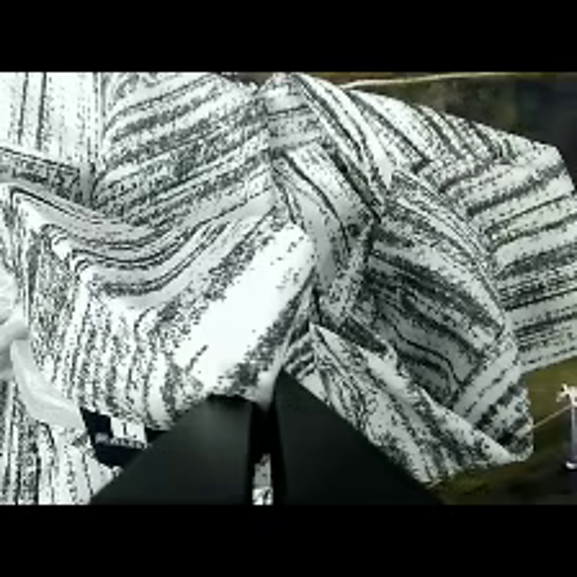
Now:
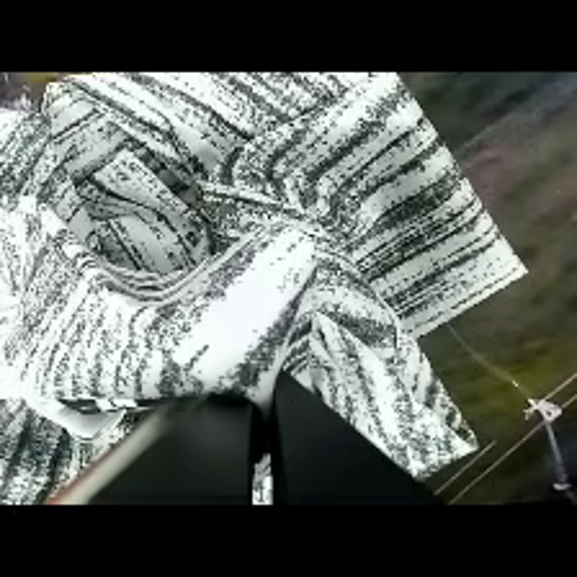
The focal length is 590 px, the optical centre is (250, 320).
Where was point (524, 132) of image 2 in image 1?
out of view
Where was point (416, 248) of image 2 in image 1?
[533, 297]
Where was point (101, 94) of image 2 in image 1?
[317, 94]
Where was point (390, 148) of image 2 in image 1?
[541, 206]
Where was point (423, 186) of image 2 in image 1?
[559, 245]
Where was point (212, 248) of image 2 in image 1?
[371, 243]
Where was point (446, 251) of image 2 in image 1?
[562, 304]
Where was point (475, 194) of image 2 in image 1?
out of view
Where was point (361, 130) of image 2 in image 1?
[527, 184]
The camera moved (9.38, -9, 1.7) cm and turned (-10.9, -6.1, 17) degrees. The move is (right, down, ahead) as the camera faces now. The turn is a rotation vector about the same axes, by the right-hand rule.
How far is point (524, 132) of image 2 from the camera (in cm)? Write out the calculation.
Same point in image 1: out of view, so can't triangulate
Depth by eye ≈ 26.3 cm
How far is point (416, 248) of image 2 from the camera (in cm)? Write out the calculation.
Same point in image 1: (533, 297)
Lens distortion: small
Corrected for the turn = (533, 297) rotated by (10.9, 6.1, -17) degrees = (589, 78)
Disparity in x = 589 - 416 = 173 px
Pixels from centre = 589 - 250 = 339 px
Depth = (focal length · move right - pixels from centre · move ahead) / disparity = (590 · 9.38 - 339 · 1.7) / 173 = (5534.2 - 576.3) / 173 = 4957.9 / 173 = 28.7 cm
